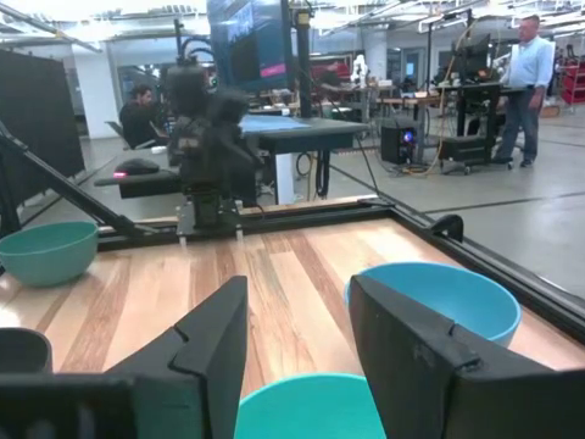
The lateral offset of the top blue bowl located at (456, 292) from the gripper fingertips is 192 mm to the right.
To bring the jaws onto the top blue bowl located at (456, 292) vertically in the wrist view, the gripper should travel 157 mm down.
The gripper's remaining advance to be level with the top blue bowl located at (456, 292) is 262 mm.
